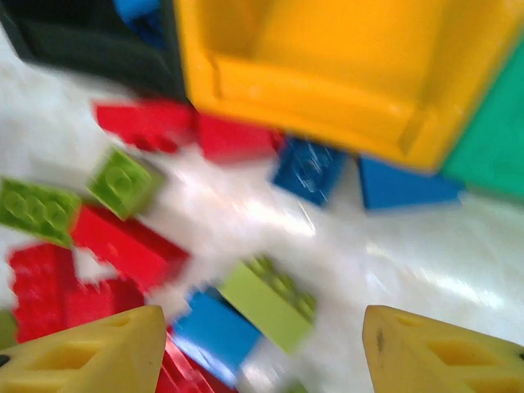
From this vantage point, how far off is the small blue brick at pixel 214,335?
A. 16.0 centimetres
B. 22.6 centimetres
A. 16.0 centimetres
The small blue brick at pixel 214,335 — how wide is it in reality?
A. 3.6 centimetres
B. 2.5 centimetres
A. 3.6 centimetres
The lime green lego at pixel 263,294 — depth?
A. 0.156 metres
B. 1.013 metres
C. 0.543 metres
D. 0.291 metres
A. 0.156 metres
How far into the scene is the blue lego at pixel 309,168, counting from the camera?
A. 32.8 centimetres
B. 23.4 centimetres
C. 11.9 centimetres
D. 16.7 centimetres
D. 16.7 centimetres
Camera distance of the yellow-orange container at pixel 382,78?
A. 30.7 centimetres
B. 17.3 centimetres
B. 17.3 centimetres
